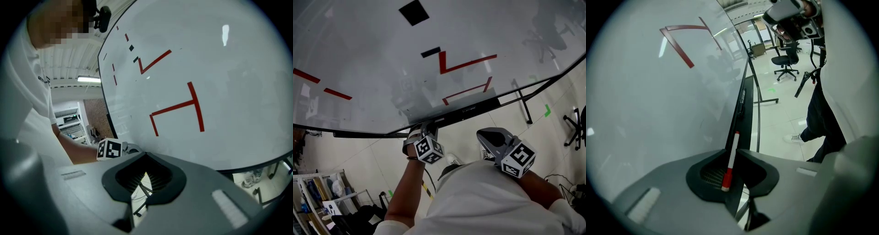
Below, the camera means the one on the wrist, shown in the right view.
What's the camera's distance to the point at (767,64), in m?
2.147 metres.
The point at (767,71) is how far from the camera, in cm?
186.5 centimetres.
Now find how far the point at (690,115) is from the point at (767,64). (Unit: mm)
3180 millimetres.
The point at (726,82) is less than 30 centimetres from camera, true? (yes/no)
Yes.
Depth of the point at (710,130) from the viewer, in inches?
4.1 inches.
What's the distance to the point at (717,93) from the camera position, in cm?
13.0 centimetres.
